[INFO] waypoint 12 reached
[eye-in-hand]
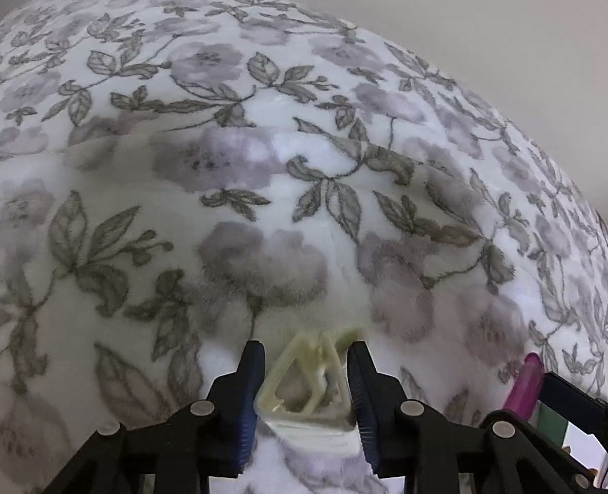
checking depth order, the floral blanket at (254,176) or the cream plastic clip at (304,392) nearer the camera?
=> That would be the cream plastic clip.
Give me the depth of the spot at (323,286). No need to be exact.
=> 16 cm.
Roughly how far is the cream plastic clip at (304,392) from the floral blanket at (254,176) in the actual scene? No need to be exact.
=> Somewhere around 12 cm.
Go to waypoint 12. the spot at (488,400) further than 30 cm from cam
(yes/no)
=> no
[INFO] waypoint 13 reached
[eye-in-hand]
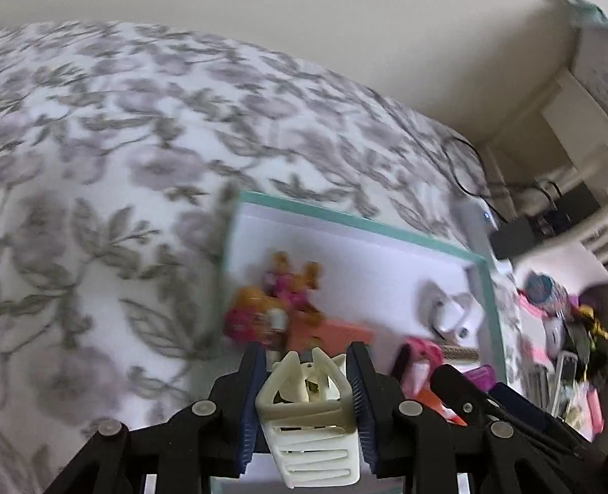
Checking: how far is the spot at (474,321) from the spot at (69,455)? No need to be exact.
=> ~35 cm
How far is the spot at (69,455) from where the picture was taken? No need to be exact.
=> Roughly 13 cm.
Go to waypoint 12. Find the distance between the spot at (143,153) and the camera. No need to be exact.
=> Looks like 16 cm.
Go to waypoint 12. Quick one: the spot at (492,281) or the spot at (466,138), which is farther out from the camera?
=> The spot at (466,138), by depth.
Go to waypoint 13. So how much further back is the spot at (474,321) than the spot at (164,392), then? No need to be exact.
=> Estimated 8 cm.
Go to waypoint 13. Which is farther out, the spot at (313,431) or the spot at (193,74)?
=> I think the spot at (193,74).
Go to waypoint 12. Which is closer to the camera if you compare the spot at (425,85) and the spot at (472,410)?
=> It's the spot at (472,410).
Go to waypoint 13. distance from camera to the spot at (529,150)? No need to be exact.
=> It's about 57 cm away.
